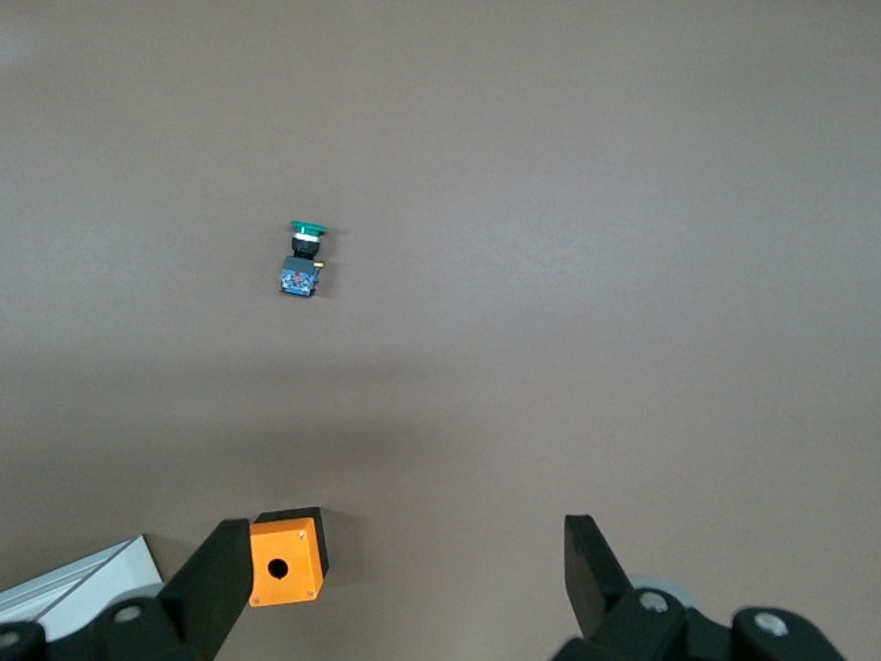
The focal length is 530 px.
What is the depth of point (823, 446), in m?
0.609
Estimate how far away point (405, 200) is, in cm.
59.4
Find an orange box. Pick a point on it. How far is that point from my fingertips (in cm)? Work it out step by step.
Where the fingertips would meet: at (408, 526), depth ≈ 16.4 cm
Orange box: at (289, 551), depth ≈ 55.9 cm
Forward = object depth − fingertip depth = 55.9 − 16.4 = 39.5 cm
Right of the fingertips ≈ -15.2 cm
Down from the fingertips ≈ 17.1 cm
Distance = √(forward² + right² + down²) = √(39.5² + (-15.2)² + 17.1²) = 45.6 cm
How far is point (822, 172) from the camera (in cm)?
58.7
